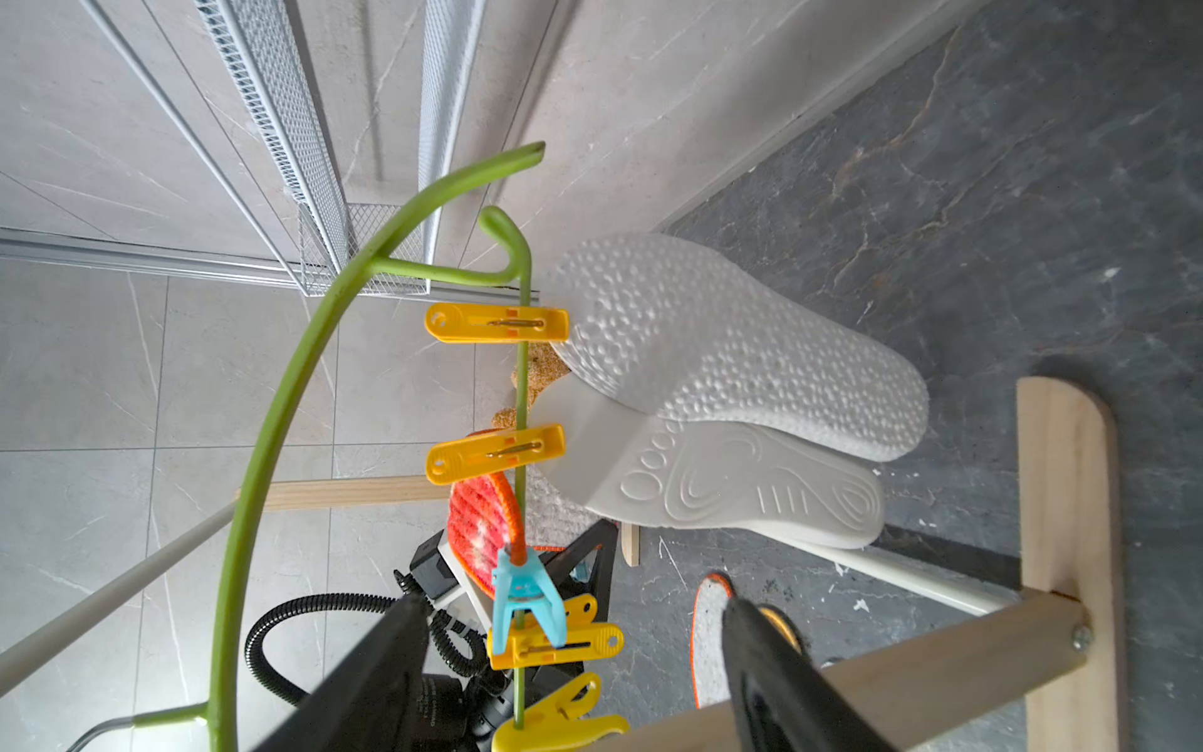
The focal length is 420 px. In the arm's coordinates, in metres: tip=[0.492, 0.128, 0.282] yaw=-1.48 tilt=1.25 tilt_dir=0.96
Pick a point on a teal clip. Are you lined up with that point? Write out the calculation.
Teal clip: at (520, 599)
Going straight down, the gripper lands at: (1093, 544)
Offset right in the image ≈ -0.080 m
Offset up in the image ≈ -0.018 m
Image right, in the arm's axes = (cos(yaw), sin(yaw)) = (cos(-1.48), sin(-1.48)) = (0.091, -0.996)
Image up, in the arm's axes = (-sin(yaw), cos(yaw)) = (0.996, 0.091)
Move = offset right * image right + offset up * image up = -0.080 * (0.091, -0.996) + (-0.018) * (0.996, 0.091) = (-0.025, 0.078) m
Goal = tip + move = (0.492, 0.128) + (-0.025, 0.078) = (0.467, 0.206) m
Distance to move = sqrt((-0.025)^2 + 0.078^2) = 0.082 m
Lined up (within 0.02 m)? 0.082 >= 0.02, so no
